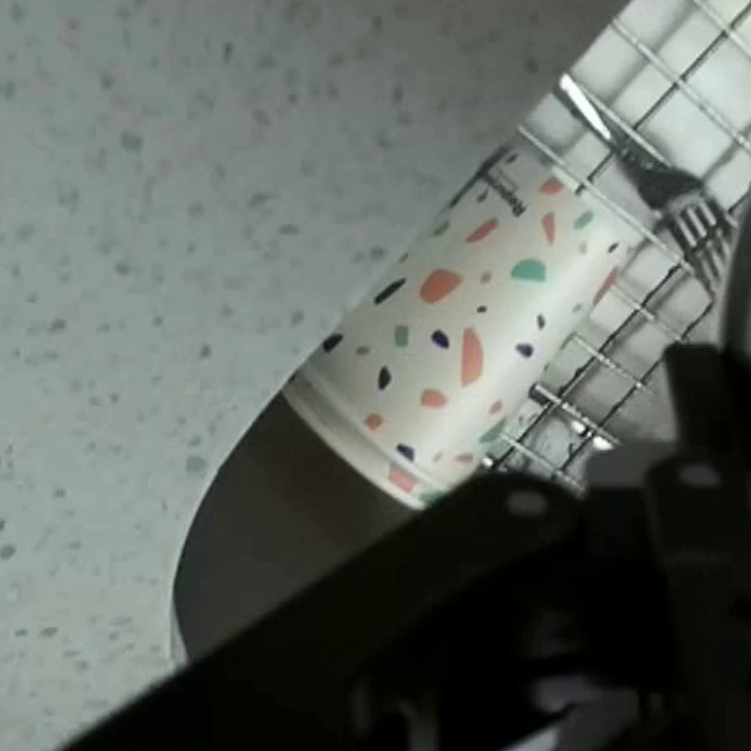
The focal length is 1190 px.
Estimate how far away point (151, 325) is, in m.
0.227
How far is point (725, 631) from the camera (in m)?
0.094
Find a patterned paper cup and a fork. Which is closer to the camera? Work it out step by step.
Patterned paper cup: pixel (415, 381), depth: about 40.5 cm
Fork: pixel (675, 194), depth: about 48.4 cm
Depths: 40.5 < 48.4
Closer to the camera: patterned paper cup
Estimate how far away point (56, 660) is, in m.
0.261
